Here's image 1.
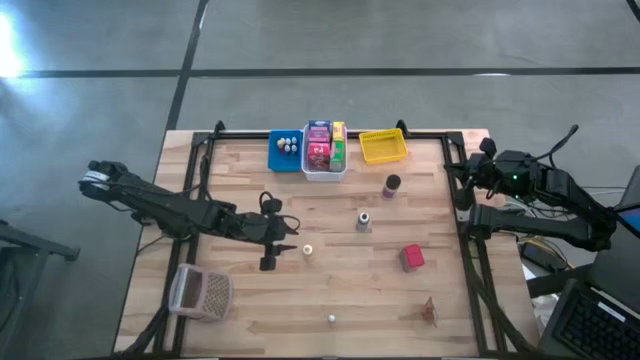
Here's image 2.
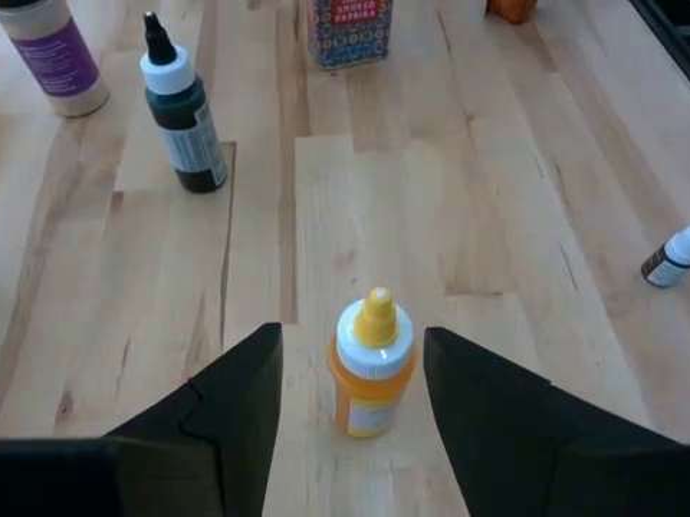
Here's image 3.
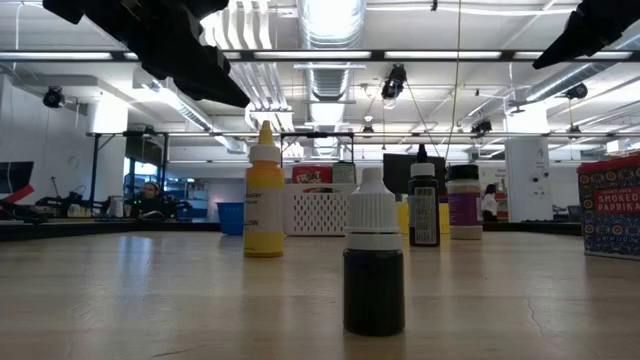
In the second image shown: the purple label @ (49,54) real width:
1.7 in
